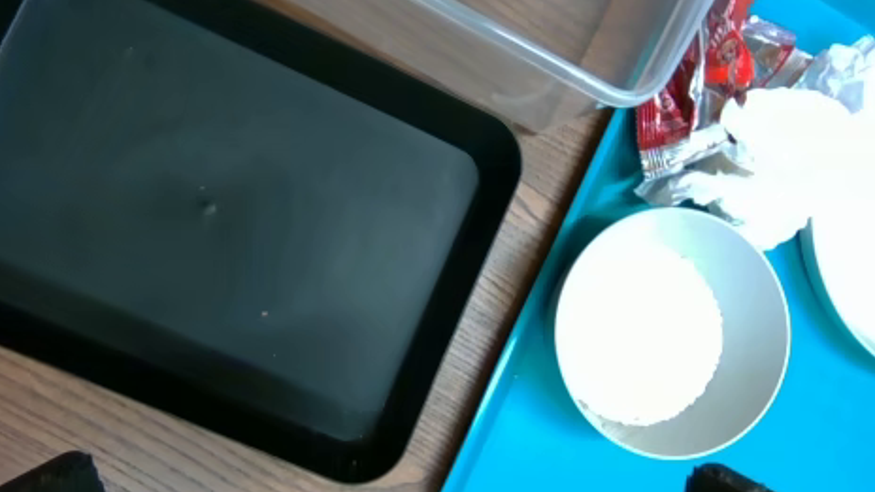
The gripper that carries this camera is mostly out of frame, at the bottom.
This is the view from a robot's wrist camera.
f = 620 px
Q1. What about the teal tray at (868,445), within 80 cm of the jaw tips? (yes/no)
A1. Yes.

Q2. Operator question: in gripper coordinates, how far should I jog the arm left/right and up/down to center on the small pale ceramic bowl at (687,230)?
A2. 14.9 cm right and 4.7 cm down.

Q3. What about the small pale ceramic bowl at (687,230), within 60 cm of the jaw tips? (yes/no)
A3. Yes.

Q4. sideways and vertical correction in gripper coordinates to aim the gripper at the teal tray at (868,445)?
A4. 27.7 cm right and 17.6 cm down.

